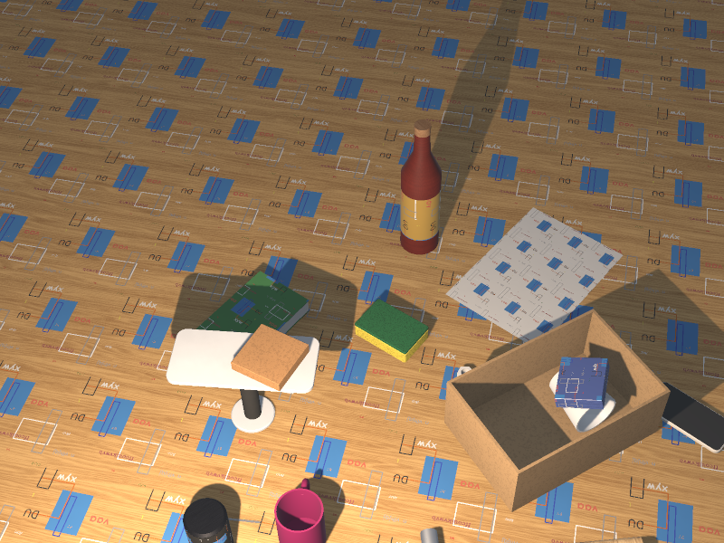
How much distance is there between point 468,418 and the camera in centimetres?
171.1

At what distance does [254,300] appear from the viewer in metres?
1.974

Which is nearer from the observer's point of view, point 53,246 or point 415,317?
point 415,317

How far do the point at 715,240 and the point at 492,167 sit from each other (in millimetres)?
474

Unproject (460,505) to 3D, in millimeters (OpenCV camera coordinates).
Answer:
(159, 379, 1716)

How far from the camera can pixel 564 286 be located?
6.619 ft

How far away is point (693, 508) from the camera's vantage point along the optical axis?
5.590 ft

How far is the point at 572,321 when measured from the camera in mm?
1808

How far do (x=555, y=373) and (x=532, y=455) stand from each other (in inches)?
7.01

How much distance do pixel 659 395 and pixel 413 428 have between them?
1.352ft

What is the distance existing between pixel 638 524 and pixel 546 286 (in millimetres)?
508

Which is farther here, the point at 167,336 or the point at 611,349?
the point at 167,336

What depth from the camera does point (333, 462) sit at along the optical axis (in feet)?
5.817

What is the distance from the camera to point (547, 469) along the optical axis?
1.661m

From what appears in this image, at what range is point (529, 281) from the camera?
2.027 m

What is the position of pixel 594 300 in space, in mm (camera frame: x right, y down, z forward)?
(437, 55, 1993)

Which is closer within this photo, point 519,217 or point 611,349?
point 611,349
